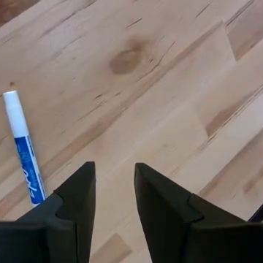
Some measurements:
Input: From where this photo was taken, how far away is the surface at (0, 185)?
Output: 151mm
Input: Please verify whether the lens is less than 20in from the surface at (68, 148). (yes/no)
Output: yes
